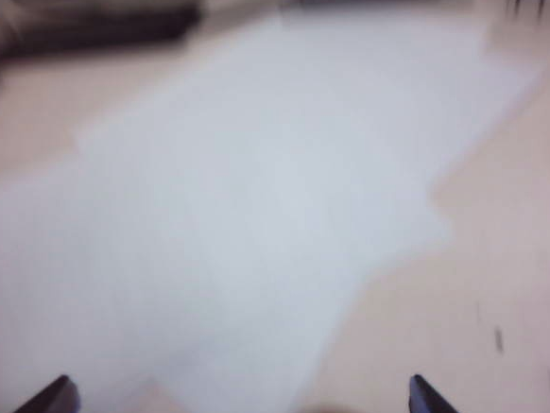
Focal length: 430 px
Estimate depth: point 533,12.
A: 36 cm
B: 53 cm
C: 78 cm
Answer: A
am i right that point 294,382 is further from camera than point 201,177
A: Yes
B: No
Answer: B
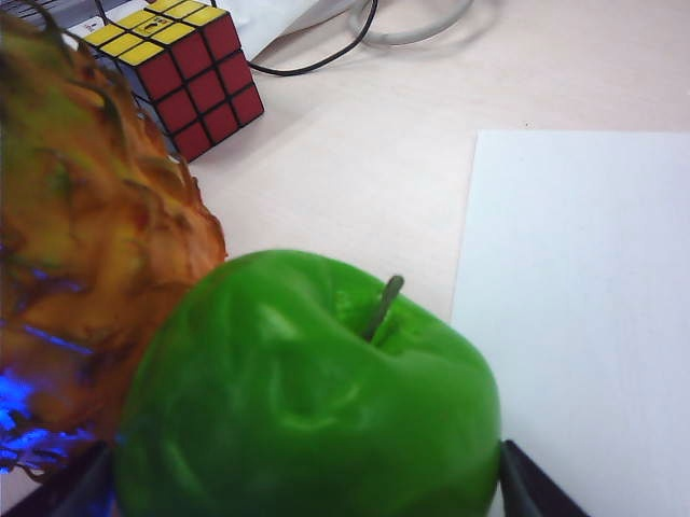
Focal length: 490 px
Estimate depth: point 674,358.
A: 62 cm
B: 15 cm
C: 126 cm
D: 30 cm
Answer: B
am i right that point 496,81 is further from camera than point 344,223
A: No
B: Yes
Answer: B
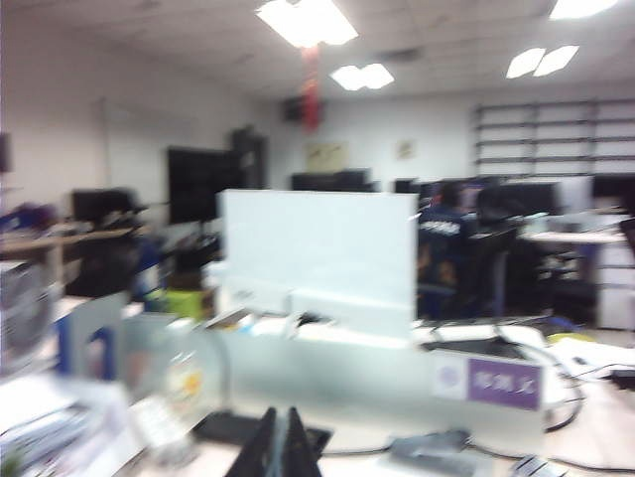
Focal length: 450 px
Estimate depth: point 143,121.
A: 314 cm
B: 506 cm
C: 196 cm
D: 122 cm
Answer: B
am i right that point 28,88 is further from camera than point 29,276
A: Yes
B: No
Answer: A
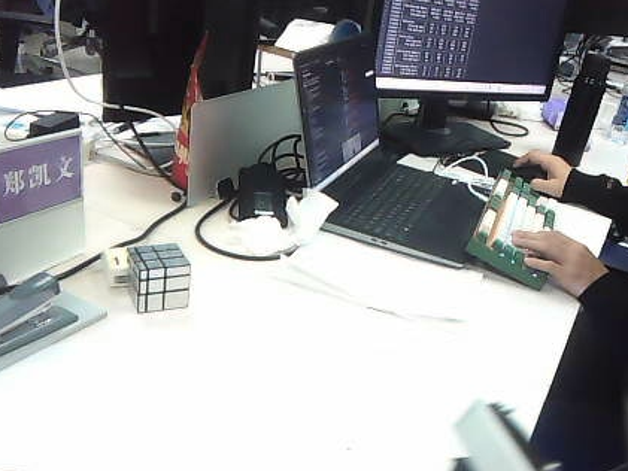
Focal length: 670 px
Estimate depth: point 293,119.
A: 192 cm
B: 126 cm
Answer: B
am i right that point 285,255 is further from camera than point 311,351
A: Yes
B: No
Answer: A
